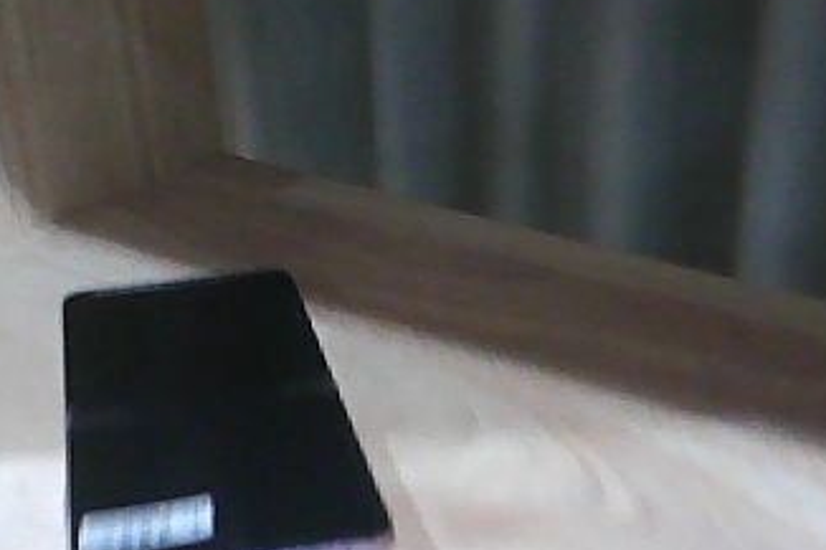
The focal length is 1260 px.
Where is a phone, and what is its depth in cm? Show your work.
Position in the image: (211, 439)
Opposite edges: (68, 457), (351, 419)
Apparent size = √((351 - 68)² + (457 - 419)²) = 286 px
Real size ≈ 7.9 cm
Depth = focal length × real size / apparent size = 1260 × 7.9 / 286 = 34.8 cm
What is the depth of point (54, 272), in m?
0.466
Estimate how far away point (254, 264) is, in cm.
47.4
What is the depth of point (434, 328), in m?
0.431
